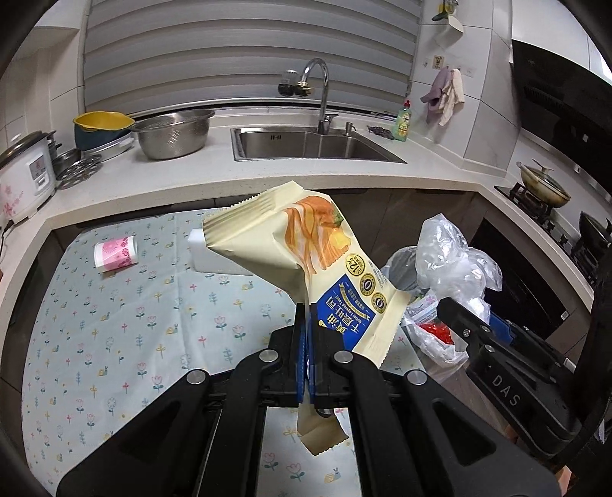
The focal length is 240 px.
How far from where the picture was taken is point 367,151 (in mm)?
891

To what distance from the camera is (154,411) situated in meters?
0.046

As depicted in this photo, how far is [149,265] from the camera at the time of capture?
1.180 ft

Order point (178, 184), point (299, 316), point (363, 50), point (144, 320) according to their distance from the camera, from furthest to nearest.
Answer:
point (363, 50) > point (178, 184) > point (144, 320) > point (299, 316)

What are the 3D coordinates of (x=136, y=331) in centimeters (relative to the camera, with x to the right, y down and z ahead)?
(-24.8, 12.0, 26.0)

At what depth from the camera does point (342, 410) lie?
8.80 inches

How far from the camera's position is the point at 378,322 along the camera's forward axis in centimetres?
15.5

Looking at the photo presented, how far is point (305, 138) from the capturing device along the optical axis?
948mm

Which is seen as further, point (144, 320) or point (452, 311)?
point (144, 320)

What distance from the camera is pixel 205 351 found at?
0.262 m

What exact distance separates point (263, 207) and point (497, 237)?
104.1 centimetres

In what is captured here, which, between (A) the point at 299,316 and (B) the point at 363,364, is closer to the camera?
(B) the point at 363,364

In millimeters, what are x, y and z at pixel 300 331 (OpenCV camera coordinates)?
(-3, 36, 97)

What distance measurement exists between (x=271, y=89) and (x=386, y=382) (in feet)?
3.666

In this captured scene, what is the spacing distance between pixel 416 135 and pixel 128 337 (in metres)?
1.399

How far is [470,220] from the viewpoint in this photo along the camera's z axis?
888mm

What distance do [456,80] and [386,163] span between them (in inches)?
25.49

